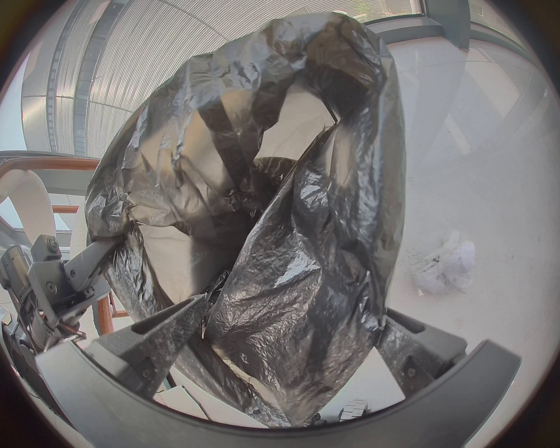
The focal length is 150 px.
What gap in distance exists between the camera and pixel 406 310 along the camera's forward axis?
0.233 meters

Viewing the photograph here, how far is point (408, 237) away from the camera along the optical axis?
24.8 cm

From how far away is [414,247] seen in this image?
0.240 metres

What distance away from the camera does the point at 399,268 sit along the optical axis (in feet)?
0.838
